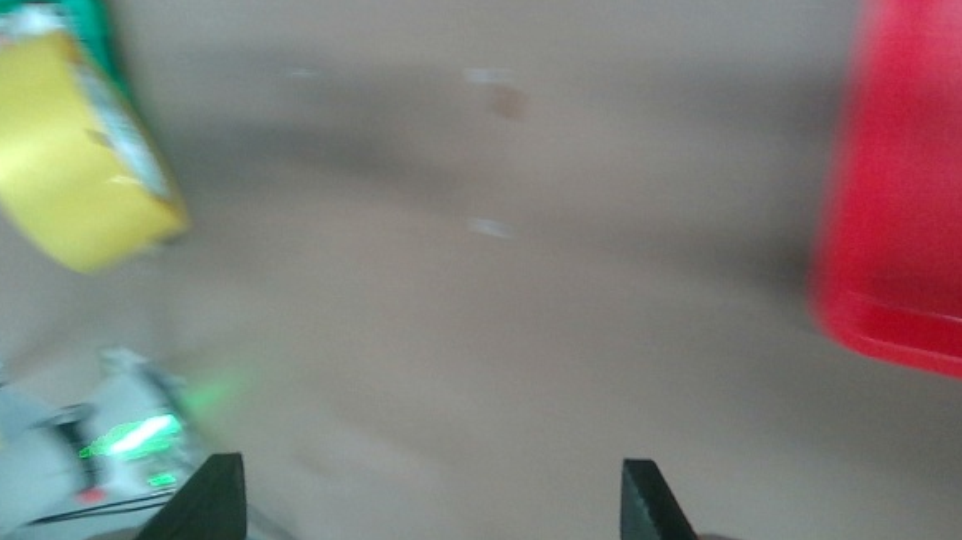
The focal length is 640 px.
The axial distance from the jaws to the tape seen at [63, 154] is 133 millimeters.
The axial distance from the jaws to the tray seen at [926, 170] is 215 millimeters.
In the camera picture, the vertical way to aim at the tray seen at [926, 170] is up.
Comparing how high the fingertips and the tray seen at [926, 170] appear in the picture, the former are lower.
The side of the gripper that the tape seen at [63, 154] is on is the left.
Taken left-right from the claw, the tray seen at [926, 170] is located 273 millimeters right.
